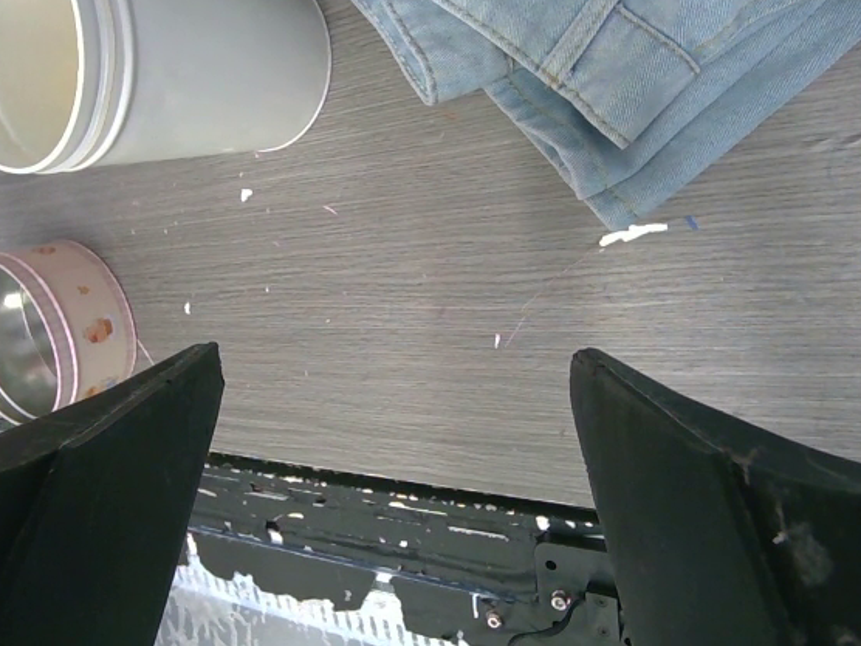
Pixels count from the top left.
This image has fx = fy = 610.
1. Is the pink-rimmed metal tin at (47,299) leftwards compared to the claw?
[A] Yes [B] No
A
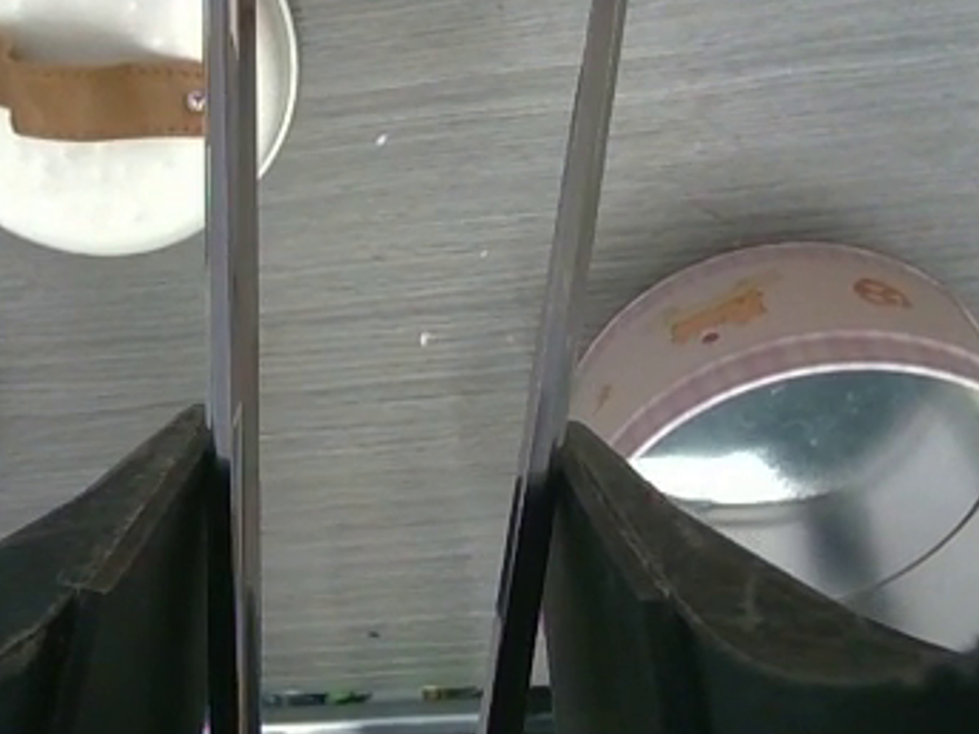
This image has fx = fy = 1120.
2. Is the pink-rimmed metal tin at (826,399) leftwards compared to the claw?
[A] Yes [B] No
B
